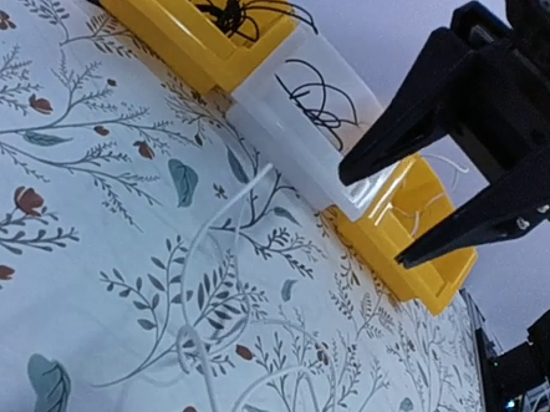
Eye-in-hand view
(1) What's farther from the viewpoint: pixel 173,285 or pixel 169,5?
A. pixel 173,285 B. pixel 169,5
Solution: B
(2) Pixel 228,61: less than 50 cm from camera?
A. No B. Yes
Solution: B
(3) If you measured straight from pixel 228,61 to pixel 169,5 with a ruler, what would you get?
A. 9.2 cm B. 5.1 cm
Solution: B
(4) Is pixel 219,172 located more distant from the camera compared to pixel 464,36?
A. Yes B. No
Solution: A
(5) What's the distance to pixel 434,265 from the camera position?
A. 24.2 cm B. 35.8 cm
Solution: B
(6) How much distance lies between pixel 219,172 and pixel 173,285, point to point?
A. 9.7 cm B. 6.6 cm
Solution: A
